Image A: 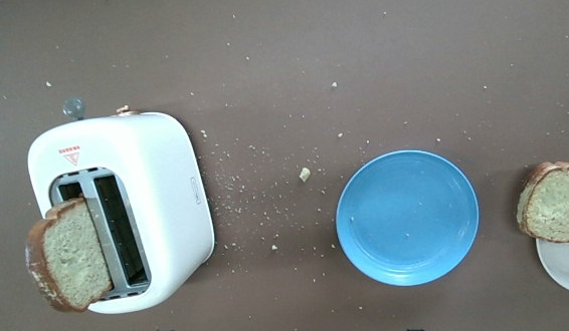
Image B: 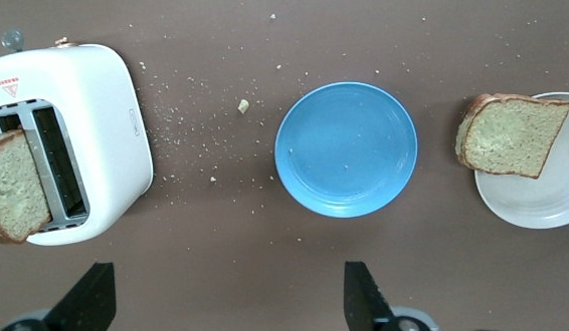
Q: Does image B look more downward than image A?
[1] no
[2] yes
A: 2
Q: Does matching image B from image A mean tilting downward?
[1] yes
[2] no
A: 1
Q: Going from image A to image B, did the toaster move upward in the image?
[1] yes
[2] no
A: 1
